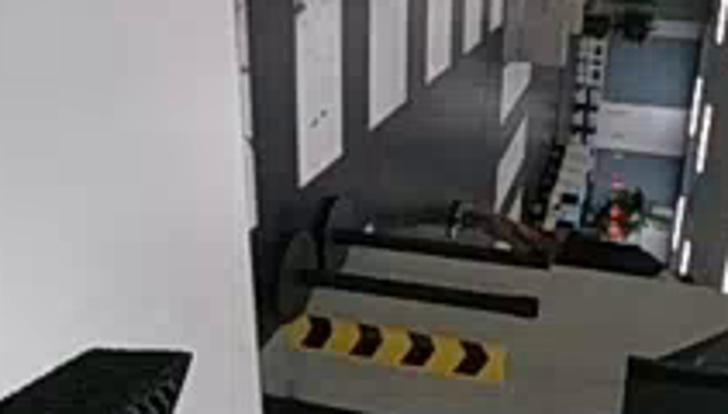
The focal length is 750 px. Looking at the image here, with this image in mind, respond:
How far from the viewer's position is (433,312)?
2.824 m

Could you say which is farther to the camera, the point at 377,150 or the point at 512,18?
the point at 512,18

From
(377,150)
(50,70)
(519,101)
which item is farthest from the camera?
(519,101)

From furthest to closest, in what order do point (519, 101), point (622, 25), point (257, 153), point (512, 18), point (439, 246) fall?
1. point (622, 25)
2. point (519, 101)
3. point (512, 18)
4. point (439, 246)
5. point (257, 153)

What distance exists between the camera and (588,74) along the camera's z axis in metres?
14.530

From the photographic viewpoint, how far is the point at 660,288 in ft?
10.003

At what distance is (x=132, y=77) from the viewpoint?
0.541m

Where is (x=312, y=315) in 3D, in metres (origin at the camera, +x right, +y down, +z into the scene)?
(-0.176, 0.392, 2.805)

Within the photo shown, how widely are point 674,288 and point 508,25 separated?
395.2 cm

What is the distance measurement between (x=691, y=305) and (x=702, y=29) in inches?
487.64

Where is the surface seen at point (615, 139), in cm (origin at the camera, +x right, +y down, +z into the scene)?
(513.4, -136.1, 1468.7)

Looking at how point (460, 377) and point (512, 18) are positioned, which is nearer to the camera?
point (460, 377)

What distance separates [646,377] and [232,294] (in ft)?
4.239

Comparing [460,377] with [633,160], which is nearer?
[460,377]

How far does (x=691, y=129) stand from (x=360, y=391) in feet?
41.634

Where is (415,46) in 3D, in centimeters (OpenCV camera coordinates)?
(27.8, -84.2, 387.6)

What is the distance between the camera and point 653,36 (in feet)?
45.448

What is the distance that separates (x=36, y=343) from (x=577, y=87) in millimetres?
15090

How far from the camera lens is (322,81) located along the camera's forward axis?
2.804 meters

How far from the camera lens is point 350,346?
8.874 feet

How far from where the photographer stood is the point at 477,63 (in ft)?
18.178

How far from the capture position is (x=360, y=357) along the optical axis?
2689 mm

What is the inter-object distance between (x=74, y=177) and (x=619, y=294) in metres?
2.807
